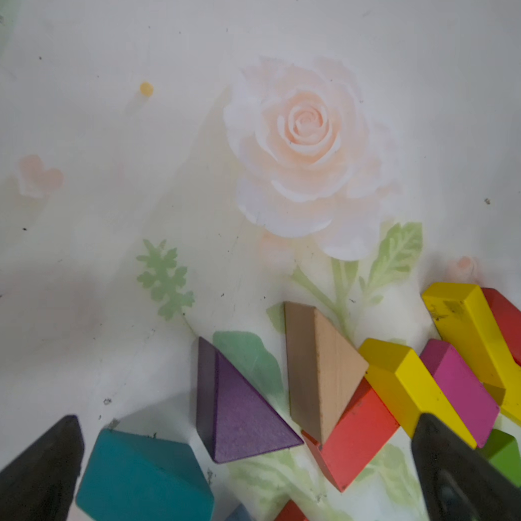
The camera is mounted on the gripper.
* **the teal block @ (145, 485) offset from the gripper tips along pointing direction:** 0.5 inches
* **the purple triangle @ (239, 418) offset from the gripper tips along pointing direction:** 1.2 inches
* **lateral correction for the teal block @ (145, 485):** left
* **TCP lateral offset to the purple triangle @ (239, 418):** 0.2 inches to the left
